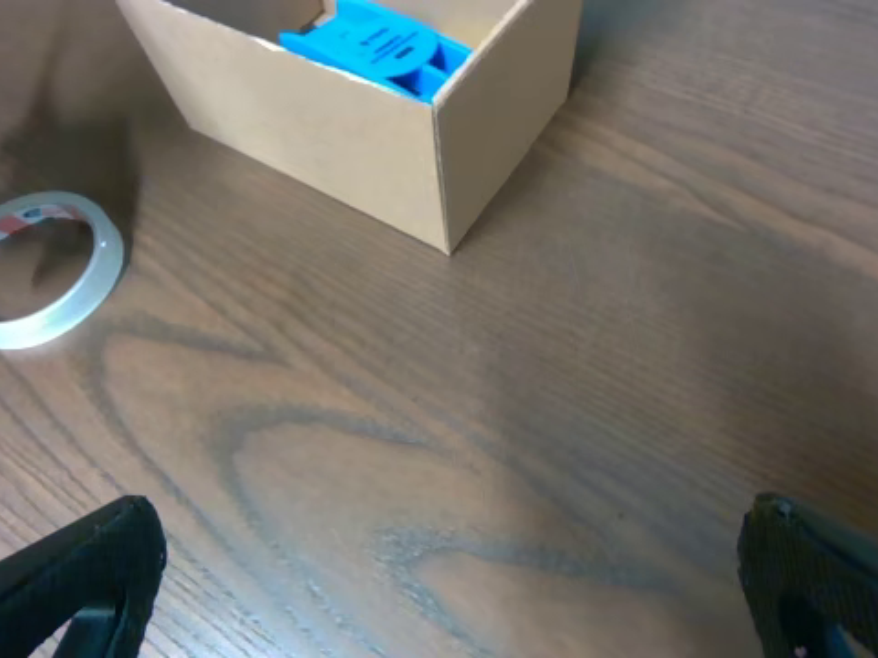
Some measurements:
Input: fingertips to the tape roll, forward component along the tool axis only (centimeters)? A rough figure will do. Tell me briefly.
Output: Roughly 20cm ahead of the tips.
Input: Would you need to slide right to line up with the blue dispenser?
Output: no
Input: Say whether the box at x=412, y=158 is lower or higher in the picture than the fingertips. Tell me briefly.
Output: The box at x=412, y=158 is higher in the picture.
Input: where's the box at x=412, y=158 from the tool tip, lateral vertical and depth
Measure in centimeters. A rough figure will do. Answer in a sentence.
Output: It needs 2cm to the left, 3cm up and 19cm forward.
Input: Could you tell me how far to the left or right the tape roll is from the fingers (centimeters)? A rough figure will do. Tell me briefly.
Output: About 22cm to the left.
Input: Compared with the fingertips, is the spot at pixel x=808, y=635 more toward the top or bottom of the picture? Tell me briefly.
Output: The spot at pixel x=808, y=635 is closer to the bottom edge than the fingertips.
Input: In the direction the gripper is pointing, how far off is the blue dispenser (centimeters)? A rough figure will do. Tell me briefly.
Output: 31cm.
